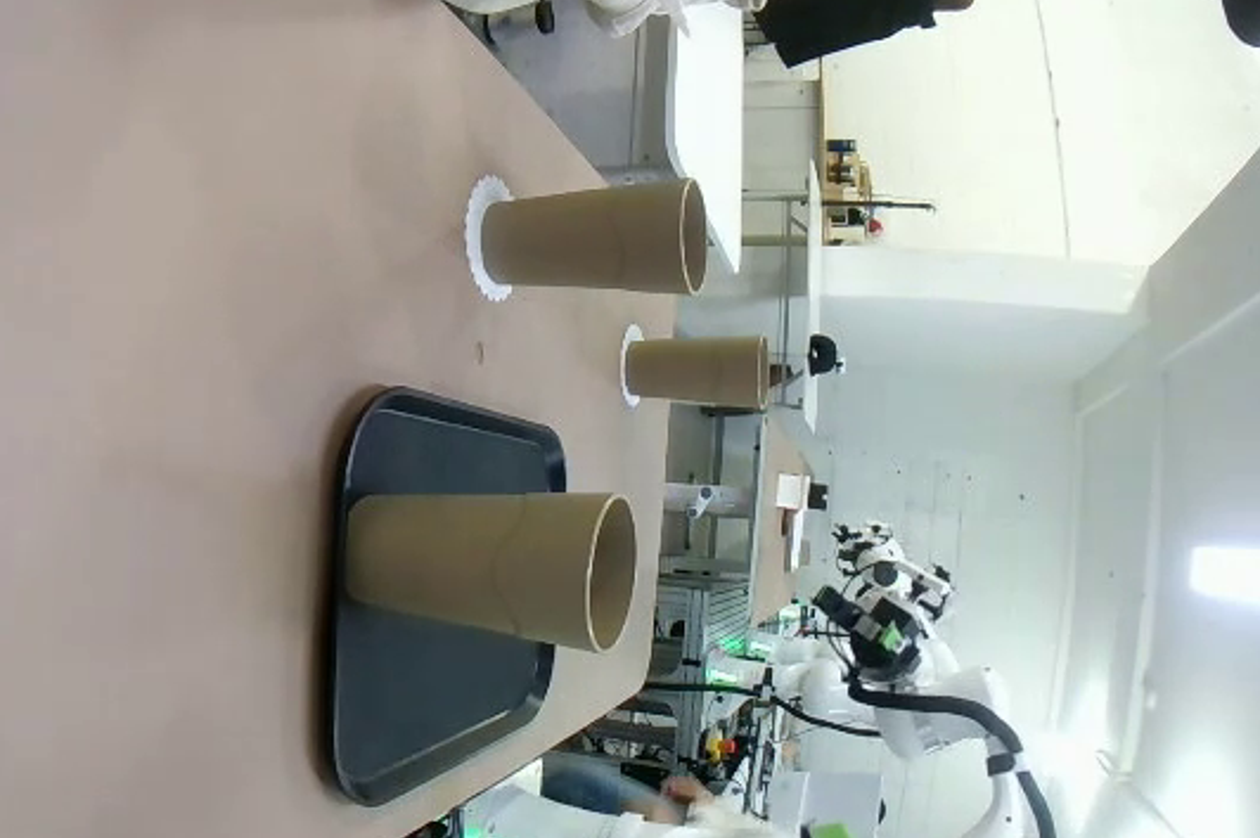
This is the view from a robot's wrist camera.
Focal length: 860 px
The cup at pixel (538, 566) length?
166 mm
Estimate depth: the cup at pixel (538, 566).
428 mm
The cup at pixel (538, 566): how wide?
71 mm
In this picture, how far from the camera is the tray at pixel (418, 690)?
586 mm
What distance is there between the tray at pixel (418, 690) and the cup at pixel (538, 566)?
205 mm
